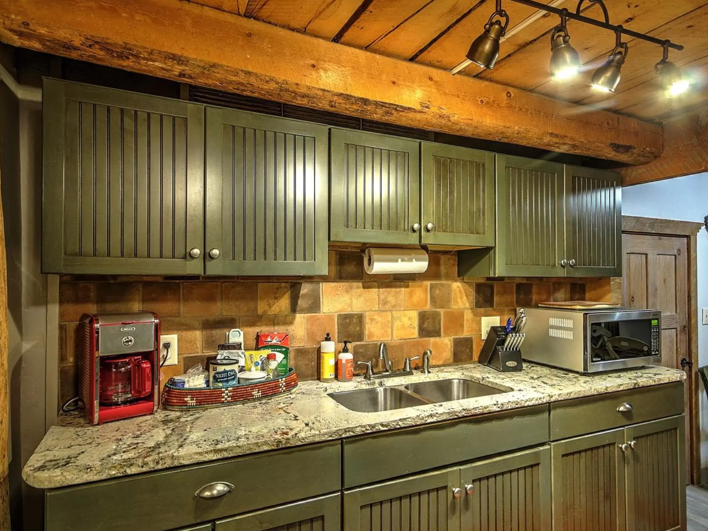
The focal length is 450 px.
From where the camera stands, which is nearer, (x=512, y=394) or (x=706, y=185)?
(x=512, y=394)

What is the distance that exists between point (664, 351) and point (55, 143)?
12.1 feet

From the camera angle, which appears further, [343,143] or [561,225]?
[561,225]

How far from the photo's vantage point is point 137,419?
161 centimetres

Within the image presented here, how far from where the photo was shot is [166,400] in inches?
67.6

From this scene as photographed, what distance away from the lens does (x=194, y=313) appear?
1.99m

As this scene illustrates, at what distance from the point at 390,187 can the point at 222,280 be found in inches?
34.1

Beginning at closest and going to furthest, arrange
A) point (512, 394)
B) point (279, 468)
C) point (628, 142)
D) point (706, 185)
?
point (279, 468)
point (512, 394)
point (628, 142)
point (706, 185)

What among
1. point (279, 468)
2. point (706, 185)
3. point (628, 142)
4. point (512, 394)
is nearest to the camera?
point (279, 468)

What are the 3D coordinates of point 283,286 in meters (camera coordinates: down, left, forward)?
(0.10, 0.33, 2.15)

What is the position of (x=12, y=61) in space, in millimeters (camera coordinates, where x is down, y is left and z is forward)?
(-721, 1204, 1645)

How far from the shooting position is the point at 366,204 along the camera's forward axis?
2.00 m

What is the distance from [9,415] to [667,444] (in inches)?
115

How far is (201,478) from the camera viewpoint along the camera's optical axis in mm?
1377

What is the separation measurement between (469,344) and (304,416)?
130 centimetres

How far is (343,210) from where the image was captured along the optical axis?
195 cm

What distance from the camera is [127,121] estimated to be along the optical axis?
5.27ft

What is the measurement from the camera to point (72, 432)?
1.52 m

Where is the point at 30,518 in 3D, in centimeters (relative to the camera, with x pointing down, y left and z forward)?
(89, 114, 164)

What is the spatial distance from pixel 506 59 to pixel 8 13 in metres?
1.69

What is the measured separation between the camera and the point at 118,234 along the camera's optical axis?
62.6 inches

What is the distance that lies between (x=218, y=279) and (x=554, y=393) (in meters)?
1.57
